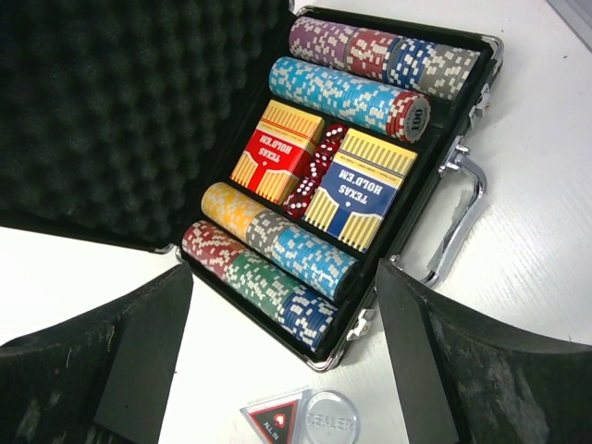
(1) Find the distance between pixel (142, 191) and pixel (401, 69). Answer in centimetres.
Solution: 25.6 centimetres.
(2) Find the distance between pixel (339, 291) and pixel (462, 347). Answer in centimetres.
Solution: 22.1 centimetres.
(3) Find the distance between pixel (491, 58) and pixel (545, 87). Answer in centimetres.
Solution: 5.2 centimetres.
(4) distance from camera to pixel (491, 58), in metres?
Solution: 0.273 metres.
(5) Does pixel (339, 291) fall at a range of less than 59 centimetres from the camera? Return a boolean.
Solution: True
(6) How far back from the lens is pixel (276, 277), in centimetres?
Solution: 31.7 centimetres.
